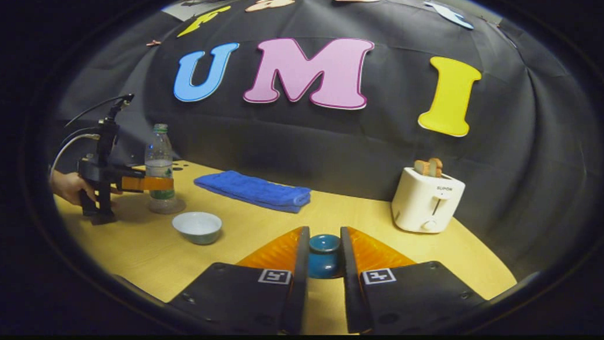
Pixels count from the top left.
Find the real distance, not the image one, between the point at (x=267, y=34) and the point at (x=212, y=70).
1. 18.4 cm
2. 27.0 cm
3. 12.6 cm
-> 2
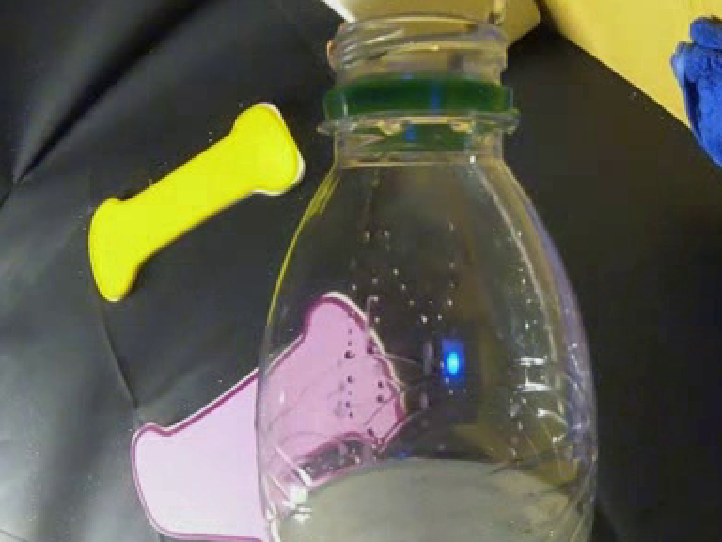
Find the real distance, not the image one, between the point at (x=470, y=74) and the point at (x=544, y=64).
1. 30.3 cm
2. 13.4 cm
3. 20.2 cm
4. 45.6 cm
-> 4
